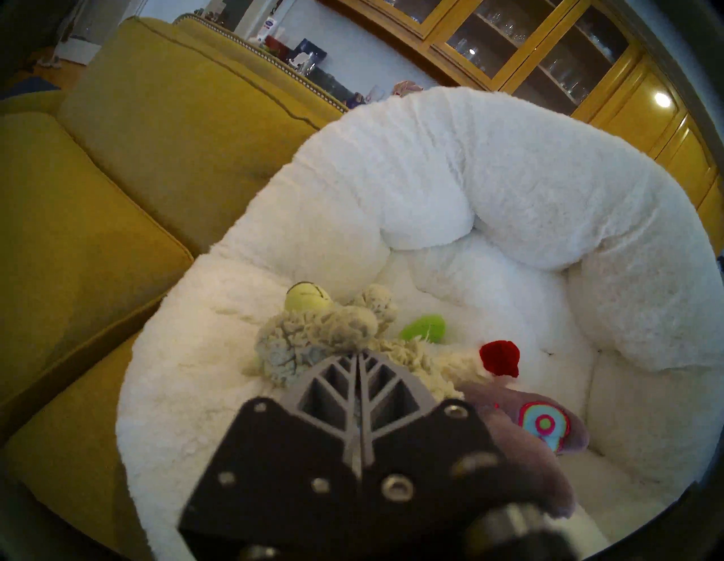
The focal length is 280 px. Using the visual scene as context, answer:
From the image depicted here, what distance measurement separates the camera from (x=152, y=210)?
1.261 feet

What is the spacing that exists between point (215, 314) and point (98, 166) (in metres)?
0.466

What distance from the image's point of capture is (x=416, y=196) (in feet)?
0.803

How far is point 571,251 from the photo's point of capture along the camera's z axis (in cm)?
21.8

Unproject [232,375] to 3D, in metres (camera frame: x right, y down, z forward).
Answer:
(-0.063, 0.049, 0.134)

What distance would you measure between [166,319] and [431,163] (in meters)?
0.227

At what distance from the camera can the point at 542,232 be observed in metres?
0.220

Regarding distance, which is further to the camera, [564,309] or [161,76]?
[161,76]

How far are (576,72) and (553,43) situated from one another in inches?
7.80

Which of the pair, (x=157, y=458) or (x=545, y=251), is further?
(x=545, y=251)

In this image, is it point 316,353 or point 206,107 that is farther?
point 206,107

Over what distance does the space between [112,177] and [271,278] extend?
0.413m

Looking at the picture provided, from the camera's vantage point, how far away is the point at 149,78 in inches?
15.25

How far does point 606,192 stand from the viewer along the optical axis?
0.170m

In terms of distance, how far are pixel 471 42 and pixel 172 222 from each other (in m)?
1.617

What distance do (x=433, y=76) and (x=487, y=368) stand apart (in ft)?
5.864

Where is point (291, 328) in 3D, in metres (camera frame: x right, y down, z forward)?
(-0.030, 0.023, 0.124)

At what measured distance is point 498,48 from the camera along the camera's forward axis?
1165 millimetres

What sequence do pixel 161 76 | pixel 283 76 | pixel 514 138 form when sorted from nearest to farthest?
pixel 514 138 < pixel 161 76 < pixel 283 76

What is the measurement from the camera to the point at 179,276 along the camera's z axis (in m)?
0.336

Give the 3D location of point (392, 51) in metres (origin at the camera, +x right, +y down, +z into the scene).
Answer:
(0.214, -1.371, 1.492)

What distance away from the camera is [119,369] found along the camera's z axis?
217mm

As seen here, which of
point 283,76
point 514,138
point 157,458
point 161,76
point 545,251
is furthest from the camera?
point 283,76
